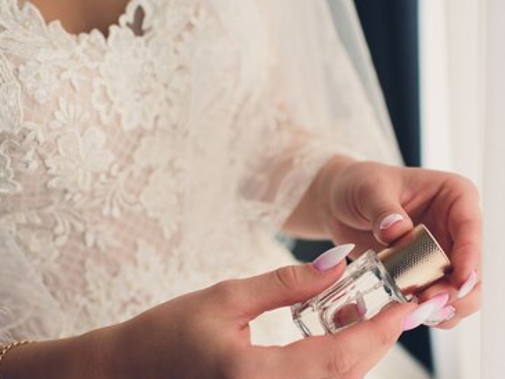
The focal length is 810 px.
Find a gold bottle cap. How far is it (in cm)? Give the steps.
Location: (415, 260)
Endpoints: (390, 274), (439, 245)
Size in pixels = √((439 - 390)² + (274 - 245)²) = 57 px
Real size ≈ 2.8 cm
Distance = focal length × real size / size in pixels = 810 × 2.8 / 57 = 39.8 cm
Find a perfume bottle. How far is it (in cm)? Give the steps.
Location: (374, 284)
Endpoints: (298, 327), (440, 246)
Size in pixels = √((440 - 298)² + (327 - 246)²) = 163 px
Real size ≈ 8.2 cm
Distance = focal length × real size / size in pixels = 810 × 8.2 / 163 = 40.7 cm
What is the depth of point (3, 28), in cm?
44.2
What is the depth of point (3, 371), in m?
0.438
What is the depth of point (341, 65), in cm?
62.5
